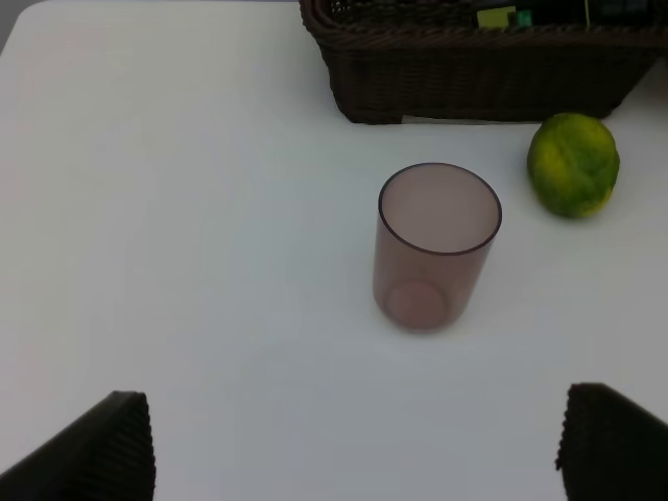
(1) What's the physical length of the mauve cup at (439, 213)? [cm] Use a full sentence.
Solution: In real life, the mauve cup at (439, 213) is about 10.4 cm long.
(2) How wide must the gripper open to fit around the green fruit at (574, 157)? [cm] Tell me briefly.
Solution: The green fruit at (574, 157) has a width of 6.2 cm.
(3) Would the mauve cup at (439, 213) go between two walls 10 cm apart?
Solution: yes
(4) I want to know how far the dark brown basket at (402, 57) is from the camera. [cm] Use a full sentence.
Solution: Looking through the camera, the dark brown basket at (402, 57) is about 46.0 cm away.
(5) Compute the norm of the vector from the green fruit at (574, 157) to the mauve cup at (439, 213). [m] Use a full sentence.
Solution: The vector from the green fruit at (574, 157) to the mauve cup at (439, 213) has a length of 0.125 m.
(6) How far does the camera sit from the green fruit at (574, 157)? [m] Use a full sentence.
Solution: The distance from the camera to the green fruit at (574, 157) is 0.430 m.
